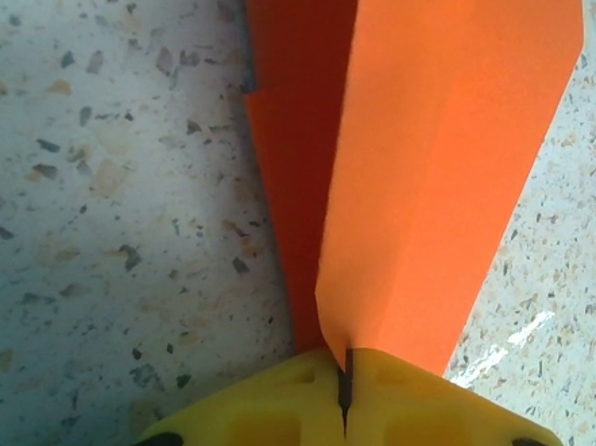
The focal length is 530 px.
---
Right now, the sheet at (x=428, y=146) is 1.8 inches from the gripper tips.
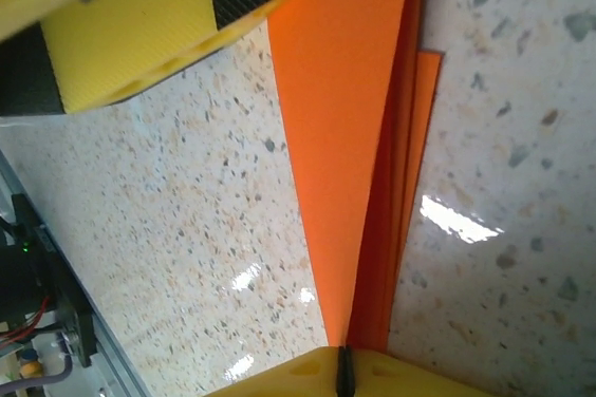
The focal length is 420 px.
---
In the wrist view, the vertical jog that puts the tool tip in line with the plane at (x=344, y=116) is 2.1 inches up.
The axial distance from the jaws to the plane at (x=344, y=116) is 0.5 inches.
